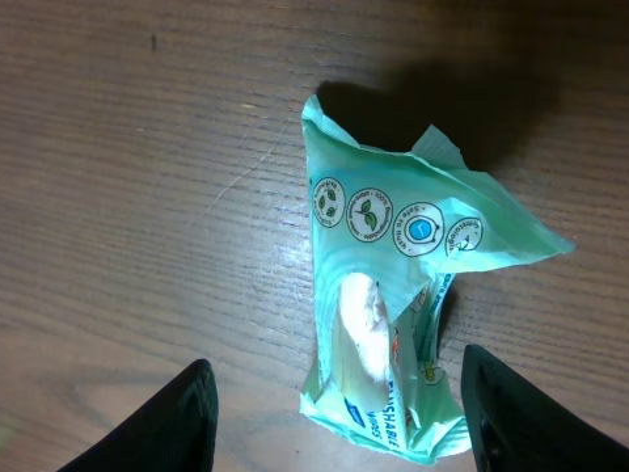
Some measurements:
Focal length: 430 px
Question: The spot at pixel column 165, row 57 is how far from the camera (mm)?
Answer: About 145 mm.

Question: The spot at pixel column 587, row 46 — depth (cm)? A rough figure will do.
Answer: About 12 cm.

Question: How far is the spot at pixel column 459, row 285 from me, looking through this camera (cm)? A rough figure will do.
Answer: About 15 cm.

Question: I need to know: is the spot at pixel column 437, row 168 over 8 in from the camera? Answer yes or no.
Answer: No.

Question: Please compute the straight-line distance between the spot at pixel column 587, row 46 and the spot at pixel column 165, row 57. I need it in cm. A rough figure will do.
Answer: About 13 cm.

